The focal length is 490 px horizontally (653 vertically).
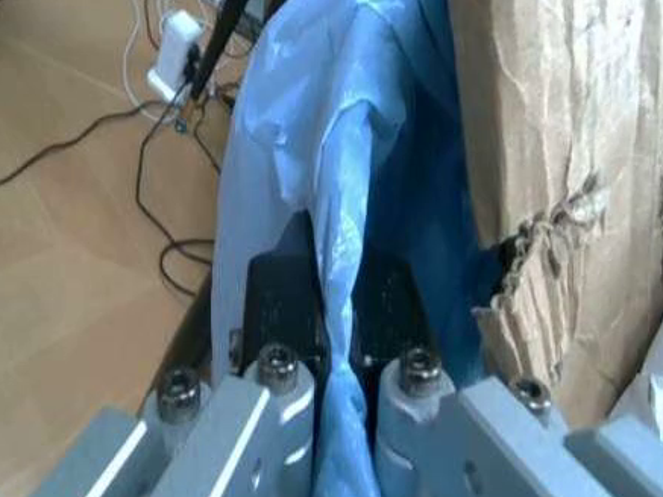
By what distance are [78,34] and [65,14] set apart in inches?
2.39

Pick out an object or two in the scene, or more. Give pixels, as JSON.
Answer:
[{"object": "cardboard", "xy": [586, 105]}, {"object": "bag", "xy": [345, 179]}]

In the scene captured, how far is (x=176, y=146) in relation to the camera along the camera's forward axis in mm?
1188

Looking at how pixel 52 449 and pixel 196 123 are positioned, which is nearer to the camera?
pixel 52 449

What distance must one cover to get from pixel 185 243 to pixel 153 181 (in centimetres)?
14.4

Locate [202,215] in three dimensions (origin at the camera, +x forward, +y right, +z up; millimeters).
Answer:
(1130, -306, 57)

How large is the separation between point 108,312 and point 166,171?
0.328 m

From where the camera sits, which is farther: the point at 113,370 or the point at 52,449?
the point at 113,370

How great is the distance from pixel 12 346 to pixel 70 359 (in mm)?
95

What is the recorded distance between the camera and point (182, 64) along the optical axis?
3.929ft

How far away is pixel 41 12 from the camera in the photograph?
1.157 metres

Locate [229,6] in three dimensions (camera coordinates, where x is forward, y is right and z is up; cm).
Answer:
(101.1, -21.6, 38.3)

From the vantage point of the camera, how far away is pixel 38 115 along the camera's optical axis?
101.8 centimetres

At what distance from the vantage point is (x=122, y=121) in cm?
113.2

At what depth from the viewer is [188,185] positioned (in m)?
1.153

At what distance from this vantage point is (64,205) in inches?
37.53

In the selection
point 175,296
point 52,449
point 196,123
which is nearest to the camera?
point 52,449

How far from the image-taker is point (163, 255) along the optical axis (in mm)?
1025
